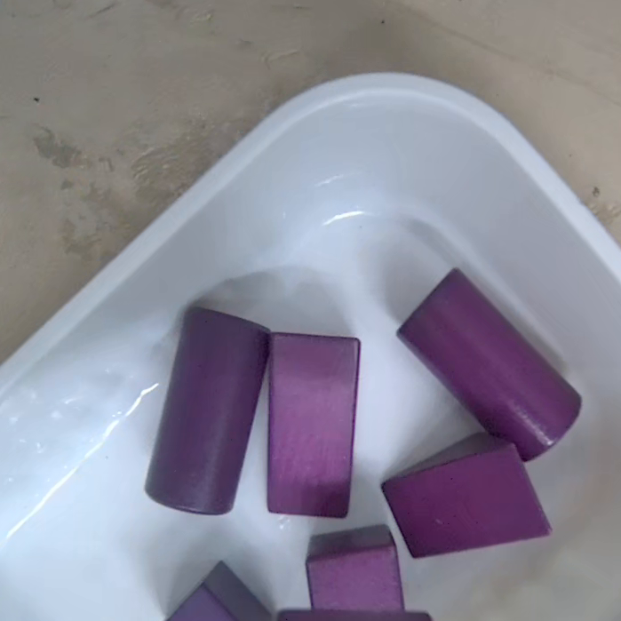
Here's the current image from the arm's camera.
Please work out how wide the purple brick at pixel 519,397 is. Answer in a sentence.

For the purple brick at pixel 519,397, the width is 2.8 centimeters.

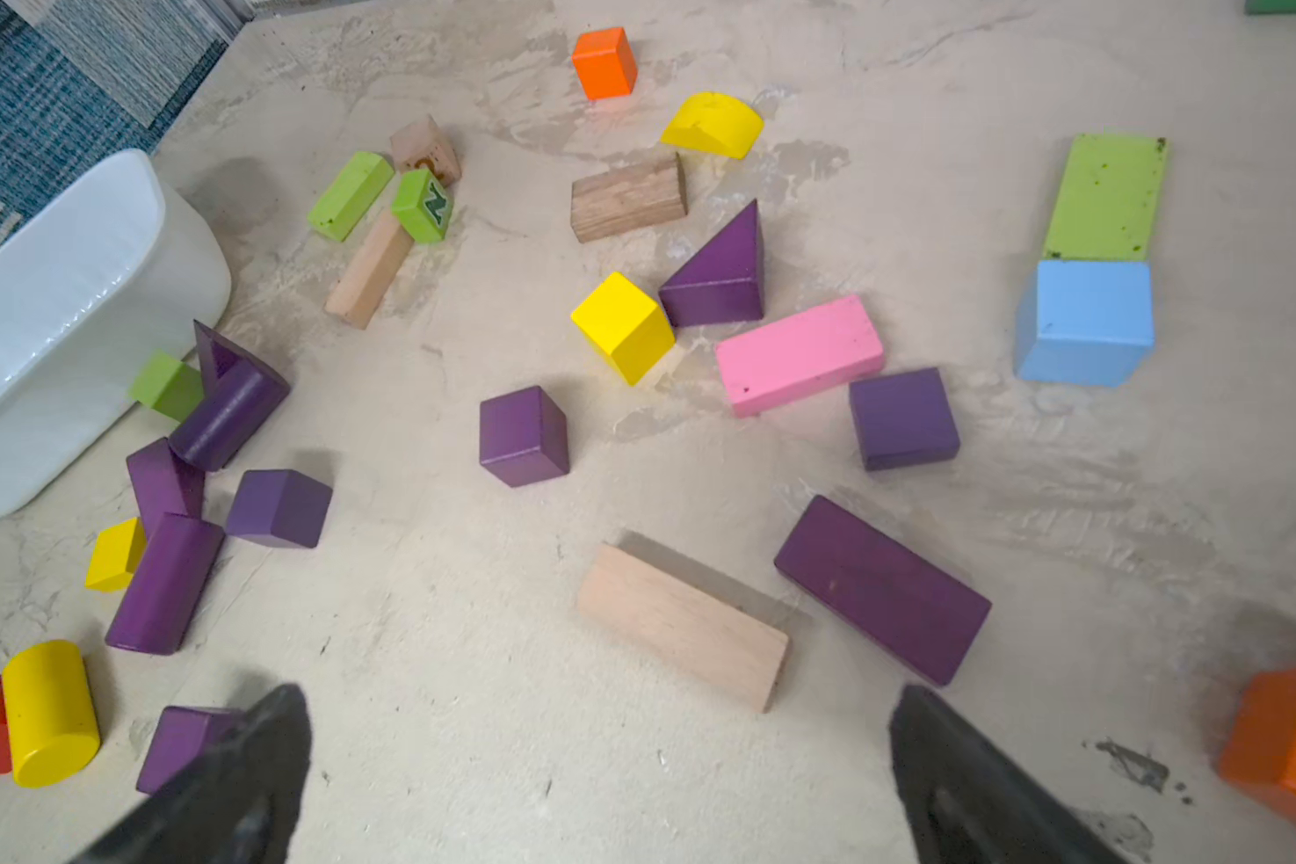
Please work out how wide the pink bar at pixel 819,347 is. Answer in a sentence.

For the pink bar at pixel 819,347, the width is 3.1 centimeters.

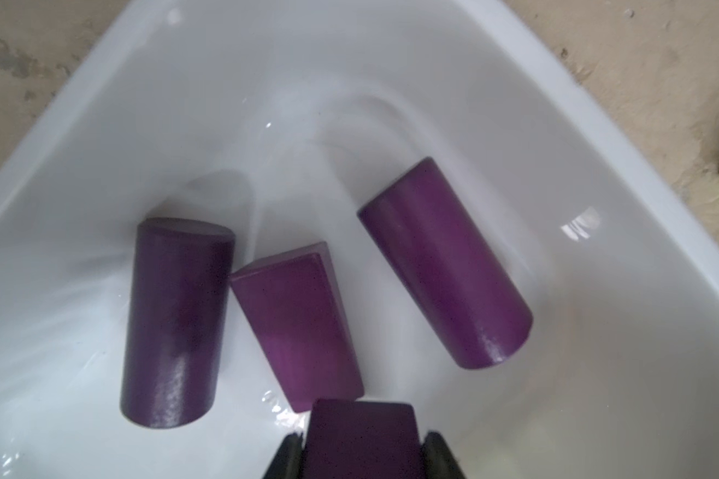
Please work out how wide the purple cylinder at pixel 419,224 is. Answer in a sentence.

For the purple cylinder at pixel 419,224, the width is 2.7 centimeters.

